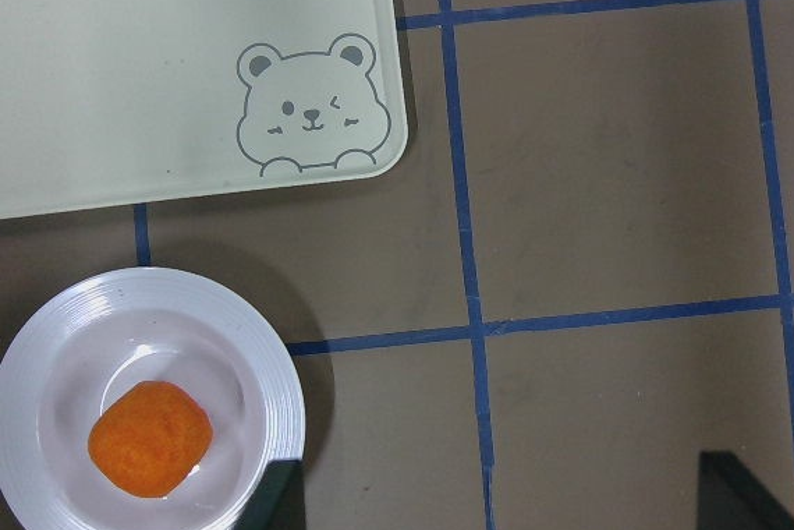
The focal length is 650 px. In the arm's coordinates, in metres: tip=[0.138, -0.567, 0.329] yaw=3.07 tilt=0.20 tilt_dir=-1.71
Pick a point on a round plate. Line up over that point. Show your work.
Round plate: at (126, 327)
Going straight down, the gripper lands at: (461, 350)
Error right in the picture ≈ -0.242 m
Error up in the picture ≈ 0.024 m
Picture right, in the arm's axes = (cos(yaw), sin(yaw)) = (cos(3.07), sin(3.07)) = (-0.997, 0.072)
Picture up, in the arm's axes = (-sin(yaw), cos(yaw)) = (-0.072, -0.997)
Move = error right * picture right + error up * picture up = -0.242 * (-0.997, 0.072) + 0.024 * (-0.072, -0.997) = (0.240, -0.041) m
Target = tip + move = (0.138, -0.567) + (0.240, -0.041) = (0.378, -0.608) m
Length of the move = sqrt(0.240^2 + (-0.041)^2) = 0.243 m
Lined up already (within 0.02 m)? 0.243 >= 0.02, so no
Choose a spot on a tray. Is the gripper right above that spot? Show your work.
Tray: at (199, 48)
Going straight down, the gripper lands at: (461, 350)
Error right in the picture ≈ -0.193 m
Error up in the picture ≈ 0.231 m
Picture right, in the arm's axes = (cos(yaw), sin(yaw)) = (cos(3.07), sin(3.07)) = (-0.997, 0.072)
Picture up, in the arm's axes = (-sin(yaw), cos(yaw)) = (-0.072, -0.997)
Move = error right * picture right + error up * picture up = -0.193 * (-0.997, 0.072) + 0.231 * (-0.072, -0.997) = (0.176, -0.244) m
Target = tip + move = (0.138, -0.567) + (0.176, -0.244) = (0.314, -0.811) m
Length of the move = sqrt(0.176^2 + (-0.244)^2) = 0.301 m
Lined up (within 0.02 m)? 0.301 >= 0.02, so no
